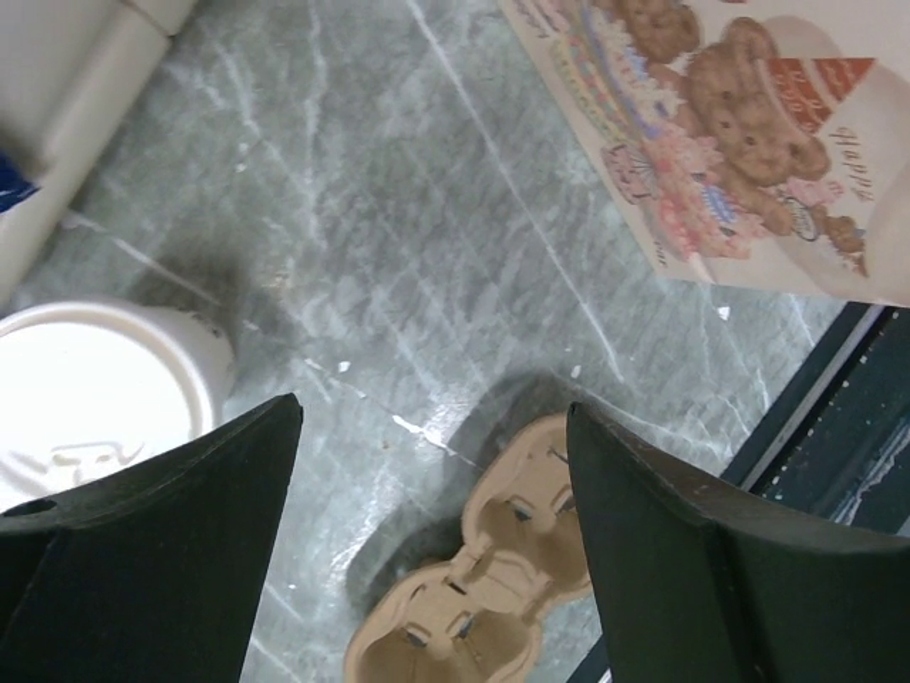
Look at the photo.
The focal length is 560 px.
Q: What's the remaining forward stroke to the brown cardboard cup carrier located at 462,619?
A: 11 millimeters
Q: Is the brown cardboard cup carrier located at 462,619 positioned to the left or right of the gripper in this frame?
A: Right
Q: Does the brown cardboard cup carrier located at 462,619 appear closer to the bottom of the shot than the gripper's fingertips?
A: Yes
